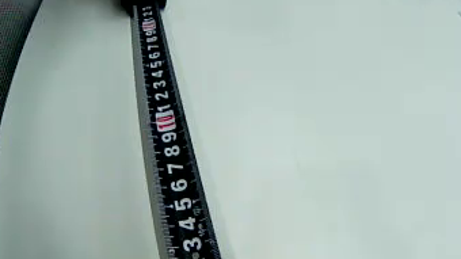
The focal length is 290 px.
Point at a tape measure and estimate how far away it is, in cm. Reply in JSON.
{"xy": [181, 210], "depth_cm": 13.7}
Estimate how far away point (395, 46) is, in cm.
21.0
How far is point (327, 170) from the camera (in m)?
0.151
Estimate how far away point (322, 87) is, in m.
0.184
